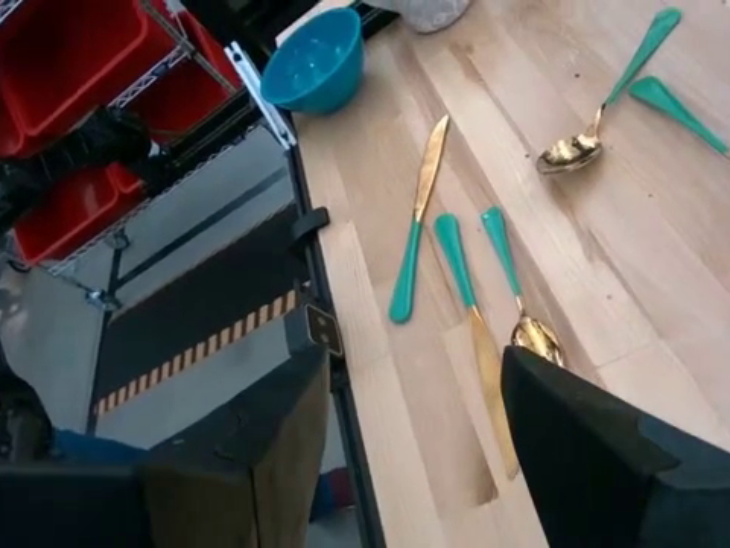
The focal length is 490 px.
is the teal handle near <648, 90> left or right of the knife near <402, 303> in this picture?
=> right
In this image, should the gripper shift left or right to narrow the gap between itself and the teal-handled utensil near <446, 227>?
=> right
In the image, is the knife near <402, 303> down or up with respect to the teal handle near <648, 90>?
=> down
As seen in the frame, should the teal handle near <648, 90> be carried up or down to reach the teal-handled utensil near <446, 227>?
=> down
